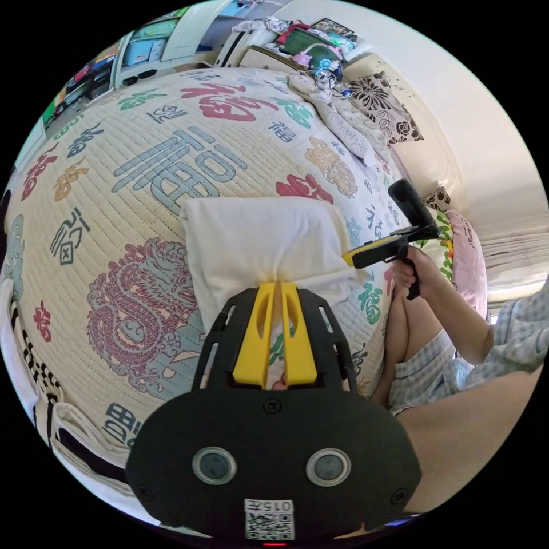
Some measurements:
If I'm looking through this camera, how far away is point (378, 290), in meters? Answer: The camera sees point (378, 290) at a depth of 0.391 m.
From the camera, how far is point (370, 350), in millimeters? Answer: Looking through the camera, point (370, 350) is about 360 mm away.
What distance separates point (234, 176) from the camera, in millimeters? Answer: From the lens, point (234, 176) is about 219 mm away.
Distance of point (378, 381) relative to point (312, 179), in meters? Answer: Going straight from point (312, 179) to point (378, 381) covers 0.620 m.
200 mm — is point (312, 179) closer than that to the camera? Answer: No.
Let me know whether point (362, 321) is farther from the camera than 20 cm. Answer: Yes.
